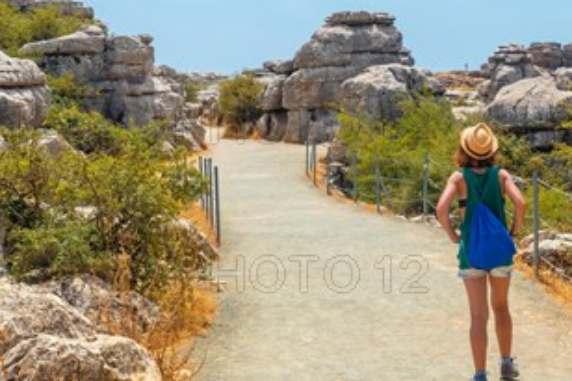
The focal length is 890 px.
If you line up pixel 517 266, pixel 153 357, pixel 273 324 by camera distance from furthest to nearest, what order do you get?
pixel 517 266 → pixel 273 324 → pixel 153 357

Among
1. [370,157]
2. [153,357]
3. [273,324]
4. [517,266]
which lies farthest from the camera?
[370,157]

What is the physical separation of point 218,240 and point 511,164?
9.31 meters

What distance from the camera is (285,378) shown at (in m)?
8.03

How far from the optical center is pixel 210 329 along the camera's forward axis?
9942 mm

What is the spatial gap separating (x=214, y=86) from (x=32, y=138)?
226 ft

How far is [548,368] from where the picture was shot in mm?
7940

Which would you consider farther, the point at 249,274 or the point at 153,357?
the point at 249,274

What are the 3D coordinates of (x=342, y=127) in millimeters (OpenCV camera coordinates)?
(1842, -2046, 28776)

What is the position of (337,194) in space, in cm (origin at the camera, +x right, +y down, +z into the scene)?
(137, 10, 2377)

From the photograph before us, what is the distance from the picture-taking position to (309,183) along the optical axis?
26.2 metres

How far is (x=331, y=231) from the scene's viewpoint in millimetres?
16670

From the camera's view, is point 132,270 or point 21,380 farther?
point 132,270

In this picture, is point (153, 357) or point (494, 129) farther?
point (494, 129)

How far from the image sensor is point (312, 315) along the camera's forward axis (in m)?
10.4

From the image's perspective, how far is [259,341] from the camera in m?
9.36

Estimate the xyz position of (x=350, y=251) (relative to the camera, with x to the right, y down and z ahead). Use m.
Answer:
(1.04, 0.99, 14.39)

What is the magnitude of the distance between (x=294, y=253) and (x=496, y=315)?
7.49 m

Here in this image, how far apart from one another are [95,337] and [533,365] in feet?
12.8

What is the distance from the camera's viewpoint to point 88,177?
1108 cm

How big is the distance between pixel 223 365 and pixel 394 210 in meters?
13.0

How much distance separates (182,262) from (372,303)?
2.47 metres

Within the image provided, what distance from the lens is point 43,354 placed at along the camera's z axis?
6279 millimetres
